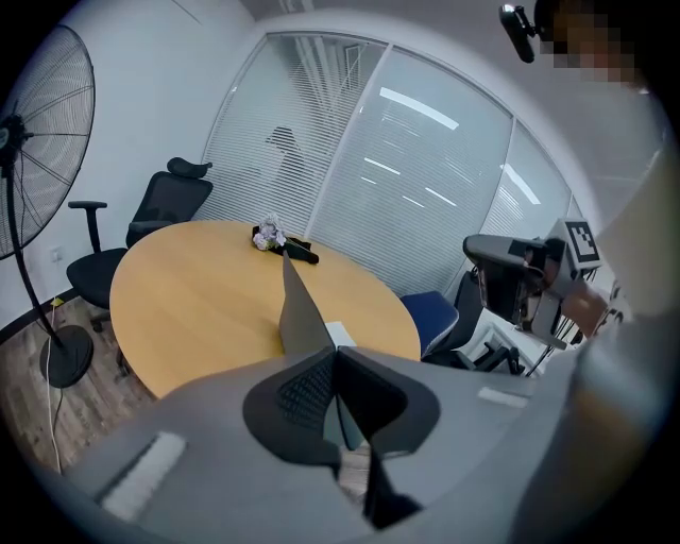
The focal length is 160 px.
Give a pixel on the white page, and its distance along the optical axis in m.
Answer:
(343, 335), 0.330 m

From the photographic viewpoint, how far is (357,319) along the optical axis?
0.430 m

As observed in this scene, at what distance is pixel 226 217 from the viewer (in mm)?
1069

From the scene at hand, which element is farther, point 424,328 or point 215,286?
point 424,328

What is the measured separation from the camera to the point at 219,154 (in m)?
0.928

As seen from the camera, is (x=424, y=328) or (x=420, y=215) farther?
(x=420, y=215)

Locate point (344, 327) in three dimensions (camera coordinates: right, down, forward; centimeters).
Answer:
(2.3, 14.6, 37.1)

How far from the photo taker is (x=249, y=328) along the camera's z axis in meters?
0.255

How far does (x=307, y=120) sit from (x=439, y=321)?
1.420 metres

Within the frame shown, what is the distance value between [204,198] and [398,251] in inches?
51.39

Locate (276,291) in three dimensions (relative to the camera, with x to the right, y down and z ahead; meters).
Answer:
(-0.149, 0.061, 0.393)

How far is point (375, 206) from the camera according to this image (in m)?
0.956

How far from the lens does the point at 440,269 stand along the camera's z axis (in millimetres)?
1019

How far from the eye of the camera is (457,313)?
25.64 inches

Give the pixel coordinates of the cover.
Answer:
(301,308)

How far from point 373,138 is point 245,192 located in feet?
3.084

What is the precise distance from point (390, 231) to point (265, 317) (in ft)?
3.007

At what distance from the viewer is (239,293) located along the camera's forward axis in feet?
1.059

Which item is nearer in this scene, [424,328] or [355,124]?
[424,328]
